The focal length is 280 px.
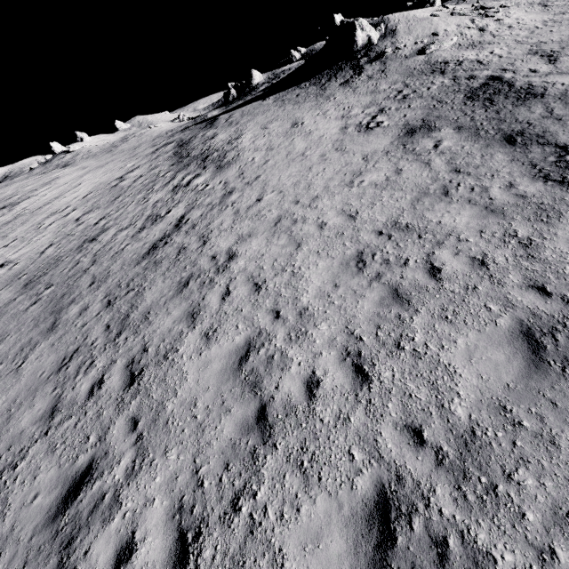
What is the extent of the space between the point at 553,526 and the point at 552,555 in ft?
0.99

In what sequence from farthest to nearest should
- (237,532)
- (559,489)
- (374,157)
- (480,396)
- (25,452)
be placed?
(374,157) → (25,452) → (480,396) → (237,532) → (559,489)

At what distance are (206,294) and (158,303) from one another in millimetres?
1759

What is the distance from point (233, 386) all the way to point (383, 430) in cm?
323

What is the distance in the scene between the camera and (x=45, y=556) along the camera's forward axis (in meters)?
4.93

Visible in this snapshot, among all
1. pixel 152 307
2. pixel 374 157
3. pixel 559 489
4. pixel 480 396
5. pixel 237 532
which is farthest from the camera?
pixel 374 157

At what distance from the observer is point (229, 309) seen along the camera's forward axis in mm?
8234

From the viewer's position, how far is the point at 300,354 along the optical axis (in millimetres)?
6492

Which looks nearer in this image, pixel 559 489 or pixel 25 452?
pixel 559 489

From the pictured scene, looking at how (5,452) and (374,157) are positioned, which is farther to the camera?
(374,157)

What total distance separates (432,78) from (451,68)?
1.79 m

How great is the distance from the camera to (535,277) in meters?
6.16

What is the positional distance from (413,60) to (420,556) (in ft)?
92.0

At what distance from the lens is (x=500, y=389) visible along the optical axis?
482 cm

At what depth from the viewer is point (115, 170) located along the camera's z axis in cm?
2531

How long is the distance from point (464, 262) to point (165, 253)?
34.4ft

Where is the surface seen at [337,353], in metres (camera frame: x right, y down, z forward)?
(1.16, 1.51, 6.23)

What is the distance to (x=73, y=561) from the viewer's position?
15.5ft

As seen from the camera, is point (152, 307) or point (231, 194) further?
point (231, 194)

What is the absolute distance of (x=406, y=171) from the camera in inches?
433

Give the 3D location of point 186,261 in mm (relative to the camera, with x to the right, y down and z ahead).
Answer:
(-3744, -864, 10844)

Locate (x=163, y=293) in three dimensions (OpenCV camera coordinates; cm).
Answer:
(-416, 32, 975)

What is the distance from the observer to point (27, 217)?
857 inches
